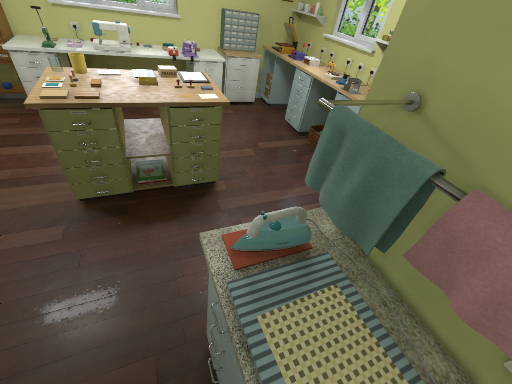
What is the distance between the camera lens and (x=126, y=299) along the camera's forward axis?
5.077 feet

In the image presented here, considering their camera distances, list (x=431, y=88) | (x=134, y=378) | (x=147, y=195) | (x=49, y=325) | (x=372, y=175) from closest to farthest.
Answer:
(x=372, y=175)
(x=431, y=88)
(x=134, y=378)
(x=49, y=325)
(x=147, y=195)

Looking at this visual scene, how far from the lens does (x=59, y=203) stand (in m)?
2.059

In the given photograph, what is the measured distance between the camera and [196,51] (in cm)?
339.0

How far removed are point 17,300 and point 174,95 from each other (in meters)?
1.634

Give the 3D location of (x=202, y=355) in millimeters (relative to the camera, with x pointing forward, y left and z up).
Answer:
(1376, 296, -904)

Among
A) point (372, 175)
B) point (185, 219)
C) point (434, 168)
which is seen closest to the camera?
point (434, 168)

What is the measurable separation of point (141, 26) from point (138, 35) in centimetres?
12.2

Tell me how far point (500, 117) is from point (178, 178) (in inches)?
83.59

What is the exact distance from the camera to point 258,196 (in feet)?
8.179

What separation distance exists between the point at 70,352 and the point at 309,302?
136.8 centimetres

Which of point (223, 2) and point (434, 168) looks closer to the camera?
point (434, 168)

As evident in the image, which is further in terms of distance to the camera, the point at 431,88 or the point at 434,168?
the point at 431,88

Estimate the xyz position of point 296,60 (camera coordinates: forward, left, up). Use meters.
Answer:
(3.561, -0.580, 1.882)

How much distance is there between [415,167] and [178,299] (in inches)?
62.89

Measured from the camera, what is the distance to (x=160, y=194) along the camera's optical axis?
91.07 inches

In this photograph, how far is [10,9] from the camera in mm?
2840

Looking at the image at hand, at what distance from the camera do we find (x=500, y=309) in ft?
0.959

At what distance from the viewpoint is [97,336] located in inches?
54.10

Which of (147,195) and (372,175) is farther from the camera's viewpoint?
(147,195)

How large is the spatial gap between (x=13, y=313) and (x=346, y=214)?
190.0 centimetres

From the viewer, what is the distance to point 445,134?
61.8 cm

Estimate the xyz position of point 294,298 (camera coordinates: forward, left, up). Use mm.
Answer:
(729, -113, -312)
